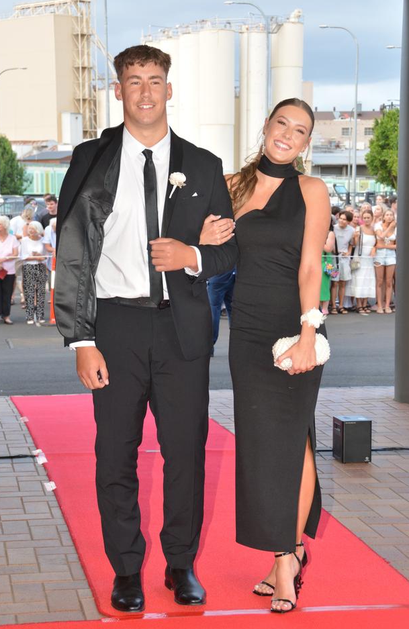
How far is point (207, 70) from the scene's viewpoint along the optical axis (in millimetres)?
68136

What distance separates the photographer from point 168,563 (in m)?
3.78

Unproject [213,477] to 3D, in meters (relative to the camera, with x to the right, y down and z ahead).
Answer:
(0.06, 1.02, 5.67)

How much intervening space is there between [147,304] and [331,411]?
453 cm

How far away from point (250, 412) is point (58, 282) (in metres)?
0.95

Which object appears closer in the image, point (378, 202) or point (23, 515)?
point (23, 515)

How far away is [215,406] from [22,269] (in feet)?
24.1

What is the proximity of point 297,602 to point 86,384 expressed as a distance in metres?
1.27

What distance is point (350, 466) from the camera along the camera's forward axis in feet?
19.9

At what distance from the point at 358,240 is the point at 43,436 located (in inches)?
404

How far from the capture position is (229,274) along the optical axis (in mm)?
9699

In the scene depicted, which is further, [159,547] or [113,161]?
[159,547]

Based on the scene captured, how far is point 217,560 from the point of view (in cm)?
425

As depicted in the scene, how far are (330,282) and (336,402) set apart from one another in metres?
7.94

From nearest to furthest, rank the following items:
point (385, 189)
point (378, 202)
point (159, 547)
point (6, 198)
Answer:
point (159, 547) < point (378, 202) < point (6, 198) < point (385, 189)

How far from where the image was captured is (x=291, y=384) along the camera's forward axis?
146 inches

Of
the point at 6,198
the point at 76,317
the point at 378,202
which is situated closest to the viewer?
the point at 76,317

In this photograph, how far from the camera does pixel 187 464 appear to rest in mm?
3694

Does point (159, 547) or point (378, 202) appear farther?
point (378, 202)

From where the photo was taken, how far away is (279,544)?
3709 millimetres

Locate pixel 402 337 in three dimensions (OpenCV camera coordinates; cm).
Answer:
(176, 20, 809)

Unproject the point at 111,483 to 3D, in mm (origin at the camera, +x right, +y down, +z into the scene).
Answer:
(-367, 671, 3614)

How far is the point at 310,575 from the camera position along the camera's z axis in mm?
4103
